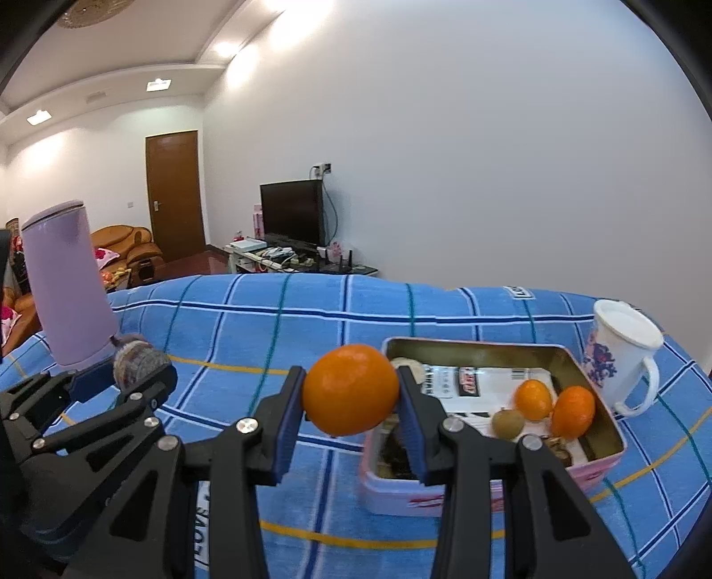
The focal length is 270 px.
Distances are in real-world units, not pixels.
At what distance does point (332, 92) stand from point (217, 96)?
2561mm

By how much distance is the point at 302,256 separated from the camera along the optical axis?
1723 mm

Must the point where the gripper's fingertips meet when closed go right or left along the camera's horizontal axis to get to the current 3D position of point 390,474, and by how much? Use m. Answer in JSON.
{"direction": "right", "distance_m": 0.029}

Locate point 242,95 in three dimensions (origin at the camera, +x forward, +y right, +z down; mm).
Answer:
(2190, -1164, -2323)

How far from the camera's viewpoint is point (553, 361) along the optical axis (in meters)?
0.23

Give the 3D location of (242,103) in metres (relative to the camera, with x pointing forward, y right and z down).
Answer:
(2.244, -1.168, -2.228)

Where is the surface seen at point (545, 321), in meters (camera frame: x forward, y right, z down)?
(0.274, 0.245, 0.021)

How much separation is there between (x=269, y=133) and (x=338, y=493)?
2.62m

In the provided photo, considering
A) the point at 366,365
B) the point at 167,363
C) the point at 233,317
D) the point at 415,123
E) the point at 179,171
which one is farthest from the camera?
the point at 179,171

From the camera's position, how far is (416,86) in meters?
1.05

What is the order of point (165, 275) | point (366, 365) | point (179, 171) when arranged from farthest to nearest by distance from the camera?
point (179, 171), point (165, 275), point (366, 365)

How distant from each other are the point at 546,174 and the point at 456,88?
58.7cm

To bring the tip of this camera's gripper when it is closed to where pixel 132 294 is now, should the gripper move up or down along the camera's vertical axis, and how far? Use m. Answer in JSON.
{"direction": "up", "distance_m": 0.055}

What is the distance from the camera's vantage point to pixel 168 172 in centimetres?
320.4

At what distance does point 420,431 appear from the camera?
0.07 metres

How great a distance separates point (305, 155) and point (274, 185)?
1.085 feet

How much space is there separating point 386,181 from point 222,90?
308.8 cm

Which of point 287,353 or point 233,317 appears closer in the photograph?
point 287,353

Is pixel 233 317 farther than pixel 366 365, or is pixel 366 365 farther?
pixel 233 317

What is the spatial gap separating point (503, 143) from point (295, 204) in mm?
1381

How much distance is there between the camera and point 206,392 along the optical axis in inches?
9.48

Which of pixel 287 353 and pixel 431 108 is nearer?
pixel 287 353

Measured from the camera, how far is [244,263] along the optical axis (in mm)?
2233

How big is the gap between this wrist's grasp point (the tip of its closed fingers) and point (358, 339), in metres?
0.17

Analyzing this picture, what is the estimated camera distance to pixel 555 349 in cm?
22.2

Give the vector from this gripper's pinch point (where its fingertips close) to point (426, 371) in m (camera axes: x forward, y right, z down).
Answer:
(0.128, 0.076, 0.029)

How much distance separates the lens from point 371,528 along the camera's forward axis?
0.13m
